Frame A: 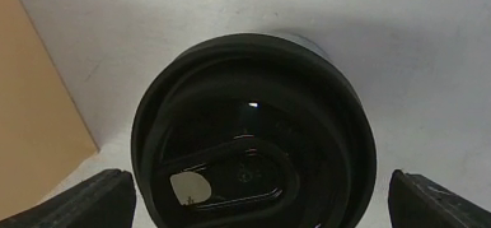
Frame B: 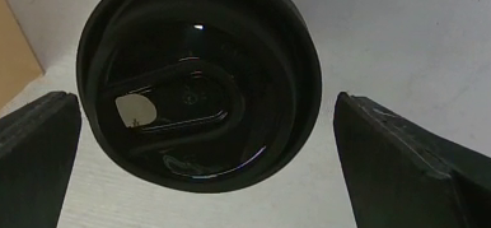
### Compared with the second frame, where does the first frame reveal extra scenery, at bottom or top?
Top

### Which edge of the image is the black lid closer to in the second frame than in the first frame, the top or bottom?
Top

